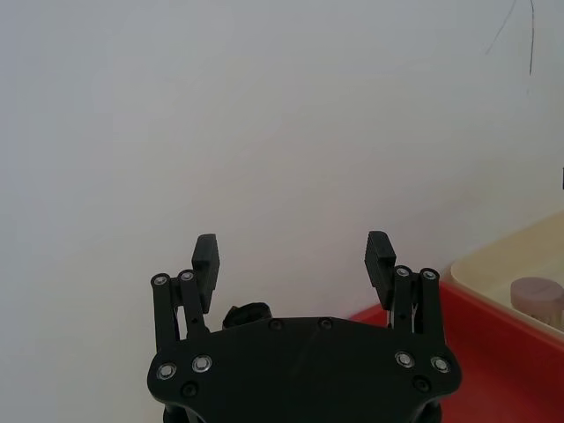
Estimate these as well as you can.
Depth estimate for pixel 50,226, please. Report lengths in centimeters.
roughly 31.4cm

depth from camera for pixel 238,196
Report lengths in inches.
roughly 14.7in

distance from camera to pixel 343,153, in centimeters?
roughly 39.9cm

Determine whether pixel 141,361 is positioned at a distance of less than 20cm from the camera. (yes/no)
no

